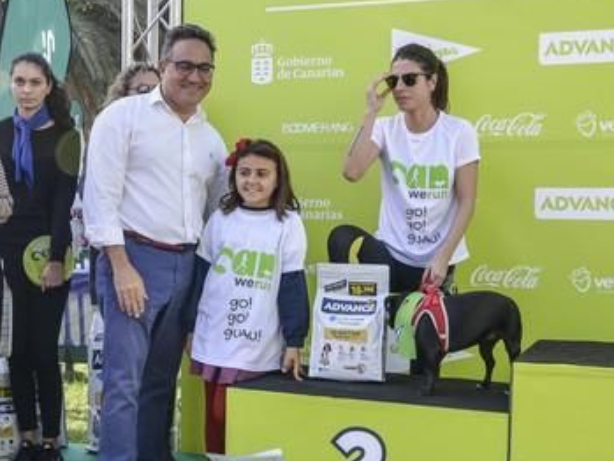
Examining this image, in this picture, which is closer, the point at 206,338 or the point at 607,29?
the point at 206,338

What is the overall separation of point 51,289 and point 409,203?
129cm

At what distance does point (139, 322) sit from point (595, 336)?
1.68 meters

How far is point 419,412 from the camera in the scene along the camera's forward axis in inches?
97.1

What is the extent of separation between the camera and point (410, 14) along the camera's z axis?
12.0 ft

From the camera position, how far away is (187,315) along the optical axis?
9.69 ft

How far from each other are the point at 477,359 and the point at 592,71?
1.13 metres

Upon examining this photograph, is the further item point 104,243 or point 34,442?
point 34,442

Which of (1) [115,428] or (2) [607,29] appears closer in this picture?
(1) [115,428]

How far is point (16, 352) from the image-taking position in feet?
11.0

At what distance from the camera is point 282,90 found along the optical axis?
385cm

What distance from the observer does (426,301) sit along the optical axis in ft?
8.42

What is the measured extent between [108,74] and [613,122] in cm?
899

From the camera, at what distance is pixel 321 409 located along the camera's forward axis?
2.57 metres

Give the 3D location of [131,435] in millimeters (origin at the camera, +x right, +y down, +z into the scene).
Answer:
(-518, 604, 2738)

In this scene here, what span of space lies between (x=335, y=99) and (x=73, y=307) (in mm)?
4277

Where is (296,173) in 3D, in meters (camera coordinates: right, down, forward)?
(-0.04, -0.23, 3.84)

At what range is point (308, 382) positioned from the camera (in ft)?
8.76

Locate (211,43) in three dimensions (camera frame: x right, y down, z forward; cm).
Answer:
(-29, -56, 286)

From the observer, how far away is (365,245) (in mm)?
2982

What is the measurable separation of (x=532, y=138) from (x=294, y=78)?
0.97 metres
